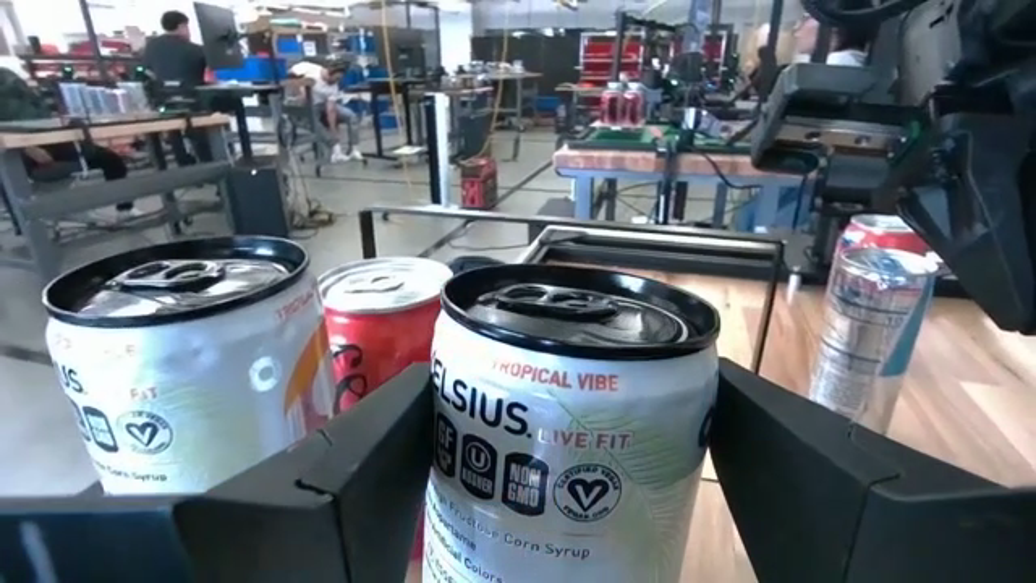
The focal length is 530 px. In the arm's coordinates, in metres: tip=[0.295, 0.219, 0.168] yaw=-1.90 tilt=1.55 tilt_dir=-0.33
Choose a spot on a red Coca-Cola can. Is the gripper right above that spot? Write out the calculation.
Red Coca-Cola can: pixel (379, 292)
Spot straight below the gripper: (569, 387)
Gap right in the picture ≈ -0.064 m
Gap up in the picture ≈ 0.089 m
Picture right, in the arm's axes = (cos(yaw), sin(yaw)) = (cos(-1.90), sin(-1.90)) = (-0.323, -0.946)
Picture up, in the arm's axes = (-sin(yaw), cos(yaw)) = (0.946, -0.323)
Move = gap right * picture right + gap up * picture up = -0.064 * (-0.323, -0.946) + 0.089 * (0.946, -0.323) = (0.105, 0.032) m
Goal = tip + move = (0.295, 0.219) + (0.105, 0.032) = (0.400, 0.251) m
Distance to move = sqrt(0.105^2 + 0.032^2) = 0.110 m
Lined up (within 0.02 m)? 0.110 >= 0.02, so no
